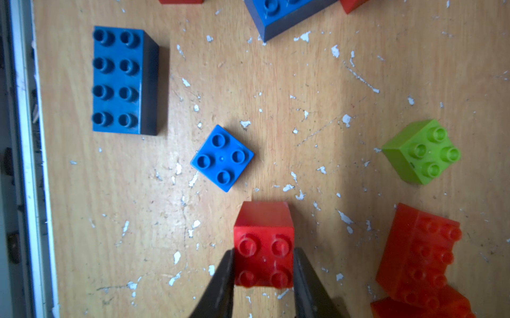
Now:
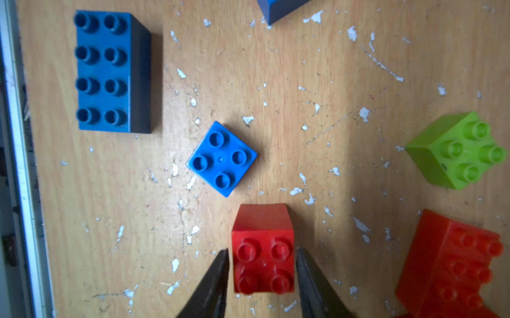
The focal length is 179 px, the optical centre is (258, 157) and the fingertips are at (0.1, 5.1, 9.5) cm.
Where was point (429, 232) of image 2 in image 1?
[403, 223]
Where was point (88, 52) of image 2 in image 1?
[105, 62]
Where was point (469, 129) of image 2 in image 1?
[431, 134]
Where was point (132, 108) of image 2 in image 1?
[142, 112]
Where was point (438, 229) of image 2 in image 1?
[410, 220]
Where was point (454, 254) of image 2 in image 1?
[422, 239]
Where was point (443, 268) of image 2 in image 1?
[413, 252]
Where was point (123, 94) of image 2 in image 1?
[134, 100]
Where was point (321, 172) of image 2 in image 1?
[310, 171]
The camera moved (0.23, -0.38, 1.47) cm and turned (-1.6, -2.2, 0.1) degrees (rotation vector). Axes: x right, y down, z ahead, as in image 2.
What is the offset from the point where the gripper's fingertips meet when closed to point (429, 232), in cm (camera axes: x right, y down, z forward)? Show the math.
Match in image 1: (403, 223)
Lens distortion: small
With the camera's turn undone = (403, 223) rotated by (1.6, 2.2, -0.1) degrees = (413, 219)
Shift in x = 413 − 429 = -16 px
Pixels from centre = 413 − 258 = 155 px
Depth = (focal length × move right − pixels from centre × move ahead) / shift = (179 × 0.23 − 155 × 1.47) / (-16) = (41.17 − 227.85) / (-16) = -186.68 / (-16) = 11.7 cm
Right of the camera ≈ 11.2 cm
Down from the camera ≈ 4.6 cm
Offset = (right, down, depth) − fingertips = (11.2, 4.6, 11.7) − (0.1, 5.1, 9.5) = (11.1, -0.5, 2.2) cm
Would closing now pinch that exact spot? no
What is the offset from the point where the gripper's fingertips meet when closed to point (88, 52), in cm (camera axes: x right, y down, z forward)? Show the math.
Match in image 1: (105, 62)
Lens distortion: small
With the camera's turn undone = (105, 62) rotated by (1.6, 2.2, -0.1) degrees = (114, 59)
Shift in x = 114 − 88 = 26 px
Pixels from centre = 114 − 258 = -144 px
Depth = (focal length × move right − pixels from centre × move ahead) / shift = (179 × 0.23 − (-144) × 1.47) / 26 = (41.17 − (-211.68)) / 26 = 252.85 / 26 = 9.7 cm
Right of the camera ≈ -9.3 cm
Down from the camera ≈ -5.4 cm
Offset = (right, down, depth) − fingertips = (-9.3, -5.4, 9.7) − (0.1, 5.1, 9.5) = (-9.4, -10.5, 0.2) cm
Would closing now pinch that exact spot? no
